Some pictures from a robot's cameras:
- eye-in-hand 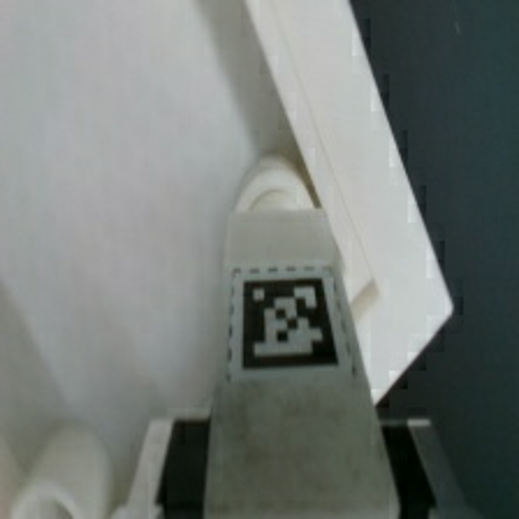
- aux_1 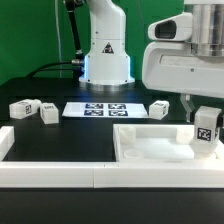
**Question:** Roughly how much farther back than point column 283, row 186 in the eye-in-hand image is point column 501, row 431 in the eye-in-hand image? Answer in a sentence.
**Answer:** The depth gap between point column 283, row 186 in the eye-in-hand image and the farther point column 501, row 431 in the eye-in-hand image is 40 mm.

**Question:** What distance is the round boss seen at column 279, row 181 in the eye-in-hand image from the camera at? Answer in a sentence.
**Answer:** In camera coordinates, the round boss seen at column 279, row 181 in the eye-in-hand image has a depth of 139 mm.

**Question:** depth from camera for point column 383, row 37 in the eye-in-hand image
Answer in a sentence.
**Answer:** Judging by eye, point column 383, row 37 in the eye-in-hand image is 150 mm from the camera.

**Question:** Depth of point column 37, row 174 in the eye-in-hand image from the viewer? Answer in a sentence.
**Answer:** Point column 37, row 174 in the eye-in-hand image has a depth from the camera of 153 mm.

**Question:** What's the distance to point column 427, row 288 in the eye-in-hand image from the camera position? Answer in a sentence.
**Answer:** The z-distance from the camera to point column 427, row 288 in the eye-in-hand image is 136 mm.

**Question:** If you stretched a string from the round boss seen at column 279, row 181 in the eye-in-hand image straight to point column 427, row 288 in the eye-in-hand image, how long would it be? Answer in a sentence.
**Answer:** The straight-line distance between the round boss seen at column 279, row 181 in the eye-in-hand image and point column 427, row 288 in the eye-in-hand image is 59 mm.

